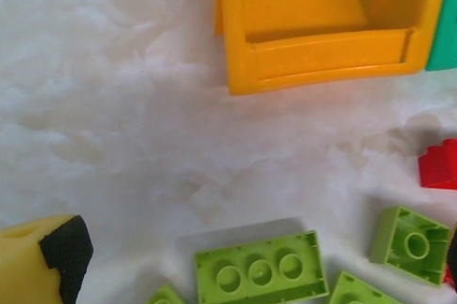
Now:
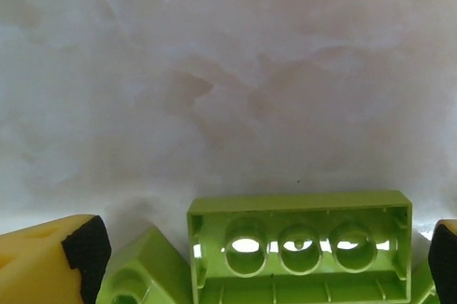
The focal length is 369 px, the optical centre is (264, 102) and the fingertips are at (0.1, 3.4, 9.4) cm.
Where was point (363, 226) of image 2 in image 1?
[292, 249]
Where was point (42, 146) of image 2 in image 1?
[99, 234]
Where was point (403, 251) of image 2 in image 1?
[317, 261]
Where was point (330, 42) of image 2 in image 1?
[260, 157]
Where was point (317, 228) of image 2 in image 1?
[267, 255]
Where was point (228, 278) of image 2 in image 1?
[220, 303]
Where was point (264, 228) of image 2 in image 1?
[237, 261]
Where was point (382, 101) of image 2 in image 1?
[292, 184]
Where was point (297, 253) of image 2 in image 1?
[259, 275]
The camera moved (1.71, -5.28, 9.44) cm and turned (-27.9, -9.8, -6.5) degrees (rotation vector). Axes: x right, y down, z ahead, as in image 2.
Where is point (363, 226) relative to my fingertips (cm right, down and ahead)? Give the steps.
In image 1: (292, 249)
Lens distortion: small
With the camera's turn undone = (292, 249) rotated by (27.9, 9.8, 6.5) degrees = (348, 69)
Disparity in y = 69 - 226 = -157 px
Pixels from centre = 69 - 102 = -33 px
Depth = (focal length × move down - pixels from centre × move ahead) / disparity = (369 × (-5.28) - (-33) × 9.44) / (-157) = (-1948.32 - (-311.52)) / (-157) = -1636.8 / (-157) = 10.4 cm
Right of the camera = (x - centre x) × depth / focal length = (363 - 264) × 10.4 / 369 = 2.8 cm
Down from the camera = (y - centre y) × depth / focal length = (226 - 102) × 10.4 / 369 = 3.5 cm
From the fingertips = (right, down, depth) - fingertips = (2.8, 3.5, 10.4) - (0.1, 3.4, 9.4) = (2.7, 0.1, 1.0) cm
Is that point where the fingertips would close? maybe
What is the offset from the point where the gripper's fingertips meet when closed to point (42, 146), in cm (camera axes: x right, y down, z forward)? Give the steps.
In image 1: (99, 234)
Lens distortion: small
With the camera's turn undone = (99, 234) rotated by (27.9, 9.8, 6.5) degrees = (173, 32)
Disparity in x = 173 - 42 = 131 px
Pixels from centre = 173 - 264 = -91 px
Depth = (focal length × move right - pixels from centre × move ahead) / disparity = (369 × 1.71 - (-91) × 9.44) / 131 = (630.99 - (-859.04)) / 131 = 1490.03 / 131 = 11.4 cm
Right of the camera = (x - centre x) × depth / focal length = (42 - 264) × 11.4 / 369 = -6.9 cm
Down from the camera = (y - centre y) × depth / focal length = (146 - 102) × 11.4 / 369 = 1.4 cm
From the fingertips = (right, down, depth) - fingertips = (-6.9, 1.4, 11.4) - (0.1, 3.4, 9.4) = (-7.0, -2.0, 2.0) cm
Is that point where the fingertips would close? no
